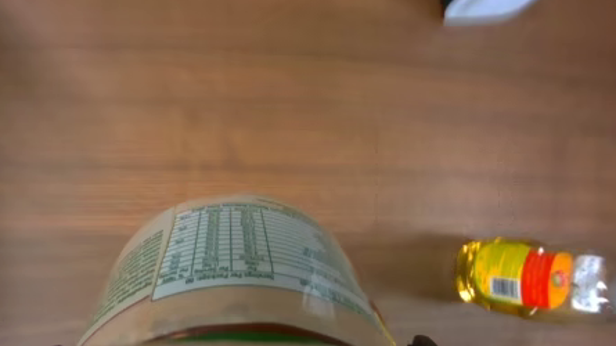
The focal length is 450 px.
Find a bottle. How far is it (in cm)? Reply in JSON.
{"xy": [526, 280], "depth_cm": 33.8}
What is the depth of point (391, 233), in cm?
40.1
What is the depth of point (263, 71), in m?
0.382
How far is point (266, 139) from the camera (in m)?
0.379
